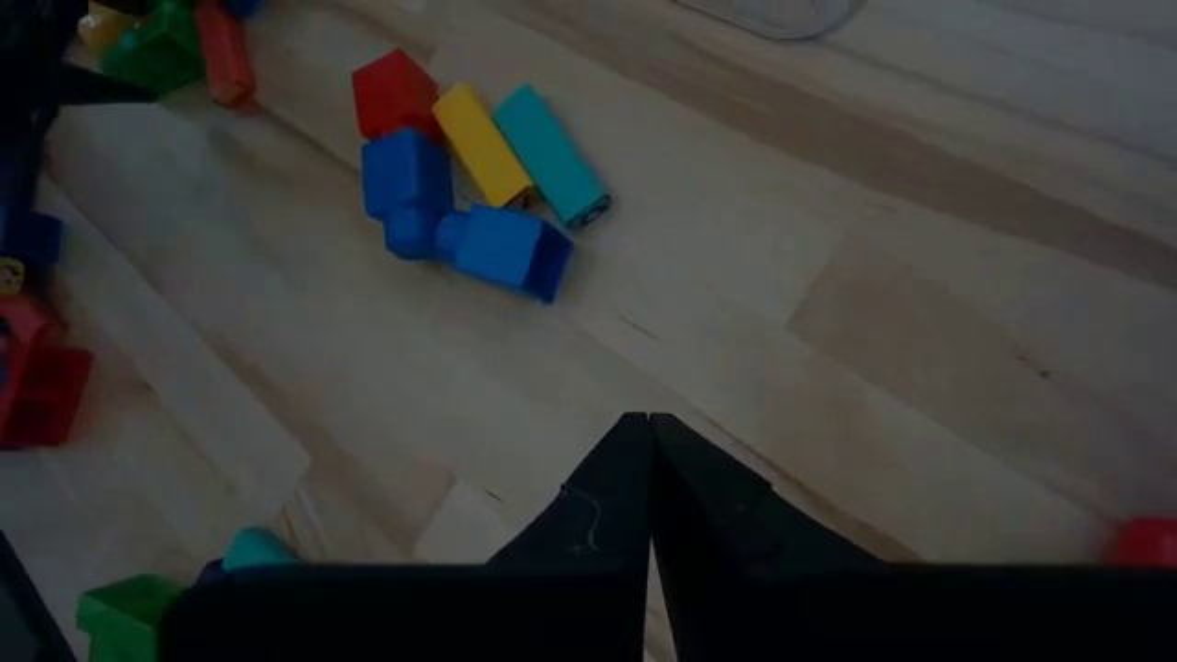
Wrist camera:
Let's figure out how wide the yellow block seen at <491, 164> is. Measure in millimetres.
about 23 mm
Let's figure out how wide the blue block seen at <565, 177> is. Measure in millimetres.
about 25 mm
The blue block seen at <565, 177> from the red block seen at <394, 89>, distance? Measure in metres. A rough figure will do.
about 0.10 m
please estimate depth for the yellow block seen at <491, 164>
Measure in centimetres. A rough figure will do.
about 29 cm
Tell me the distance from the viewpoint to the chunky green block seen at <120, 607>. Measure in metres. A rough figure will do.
about 0.30 m
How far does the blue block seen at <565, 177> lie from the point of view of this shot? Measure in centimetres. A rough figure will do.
about 27 cm
